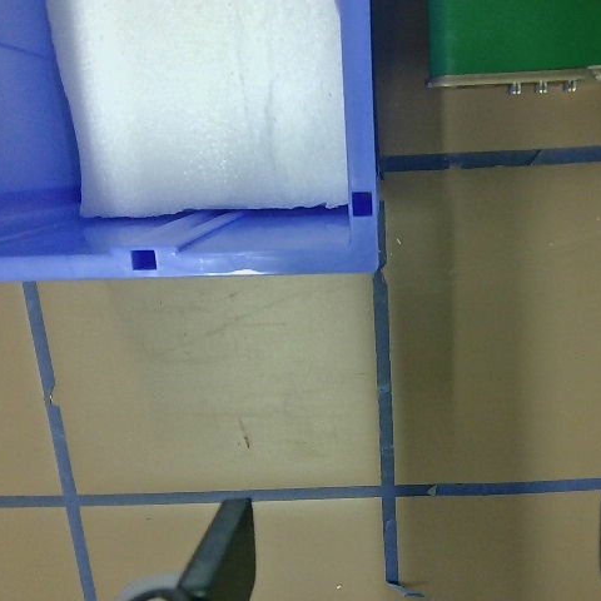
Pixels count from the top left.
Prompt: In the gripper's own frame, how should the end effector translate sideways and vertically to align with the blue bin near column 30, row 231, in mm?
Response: left 198 millimeters and up 78 millimeters

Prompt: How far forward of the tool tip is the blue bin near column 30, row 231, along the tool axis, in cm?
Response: 15.6 centimeters

